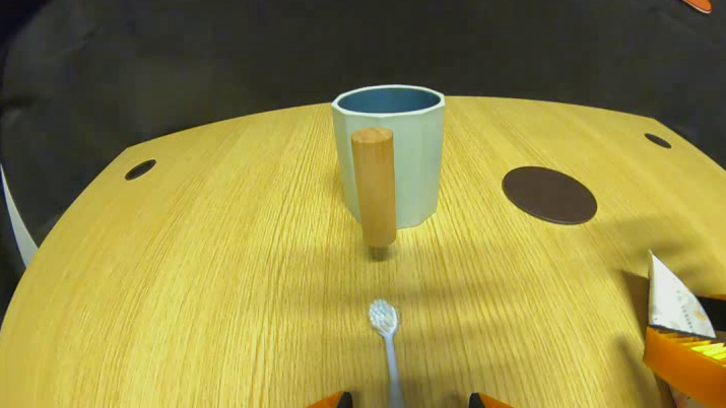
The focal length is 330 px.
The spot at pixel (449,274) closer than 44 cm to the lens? yep
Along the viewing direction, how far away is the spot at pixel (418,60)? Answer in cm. It's about 49.1 cm away.
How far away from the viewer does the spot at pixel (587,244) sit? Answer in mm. Estimated at 217 mm.
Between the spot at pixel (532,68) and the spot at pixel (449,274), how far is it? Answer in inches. It's about 19.2 in.
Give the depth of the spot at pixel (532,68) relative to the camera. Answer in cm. 47.6 cm.
